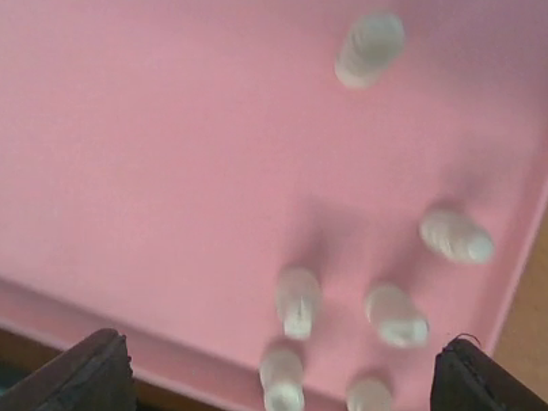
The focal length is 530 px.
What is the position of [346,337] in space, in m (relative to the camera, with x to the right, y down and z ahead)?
(0.028, 0.050, 0.203)

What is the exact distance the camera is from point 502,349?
8.06 inches

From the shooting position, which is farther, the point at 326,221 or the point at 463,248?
the point at 326,221

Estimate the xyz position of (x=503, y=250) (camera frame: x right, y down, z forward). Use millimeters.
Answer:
(86, 17, 198)

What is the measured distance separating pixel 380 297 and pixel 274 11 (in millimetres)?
114

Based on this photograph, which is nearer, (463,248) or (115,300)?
(463,248)

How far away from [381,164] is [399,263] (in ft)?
0.12

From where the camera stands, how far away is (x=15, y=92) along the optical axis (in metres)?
0.20

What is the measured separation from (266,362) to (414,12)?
0.14 metres

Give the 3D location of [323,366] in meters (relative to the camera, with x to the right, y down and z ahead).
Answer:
(0.019, 0.061, 0.204)

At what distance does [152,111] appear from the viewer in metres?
0.20

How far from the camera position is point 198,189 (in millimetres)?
201

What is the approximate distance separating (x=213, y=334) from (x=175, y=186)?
0.06 m

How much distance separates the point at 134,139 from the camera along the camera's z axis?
20.0cm

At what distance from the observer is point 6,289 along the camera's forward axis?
20.4cm

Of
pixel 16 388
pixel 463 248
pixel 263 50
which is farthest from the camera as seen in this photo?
pixel 263 50

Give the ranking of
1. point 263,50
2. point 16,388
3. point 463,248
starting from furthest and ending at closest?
point 263,50
point 463,248
point 16,388

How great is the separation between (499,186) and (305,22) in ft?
0.31

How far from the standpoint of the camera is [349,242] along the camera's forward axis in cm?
20.1

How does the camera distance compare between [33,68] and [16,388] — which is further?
[33,68]

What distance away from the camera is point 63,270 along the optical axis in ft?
0.67

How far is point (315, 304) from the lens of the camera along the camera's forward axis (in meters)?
0.20
